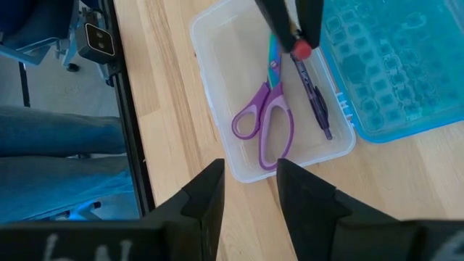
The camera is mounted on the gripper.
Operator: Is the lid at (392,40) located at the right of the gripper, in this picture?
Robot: yes
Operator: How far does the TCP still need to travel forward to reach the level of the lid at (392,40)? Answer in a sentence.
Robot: The approach-axis offset between the TCP and the lid at (392,40) is 166 mm.
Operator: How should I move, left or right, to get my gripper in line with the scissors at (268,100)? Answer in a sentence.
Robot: Horizontally, the scissors at (268,100) are offset from the gripper to the right.
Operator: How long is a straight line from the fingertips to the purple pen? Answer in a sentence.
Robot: The Euclidean distance from the gripper fingertips to the purple pen is 177 mm.
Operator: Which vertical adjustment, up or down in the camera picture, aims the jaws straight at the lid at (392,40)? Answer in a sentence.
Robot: The gripper, to aim squarely at the lid at (392,40), must move in the image up.
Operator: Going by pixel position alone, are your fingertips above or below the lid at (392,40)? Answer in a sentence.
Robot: In the image, the fingertips are below the lid at (392,40).
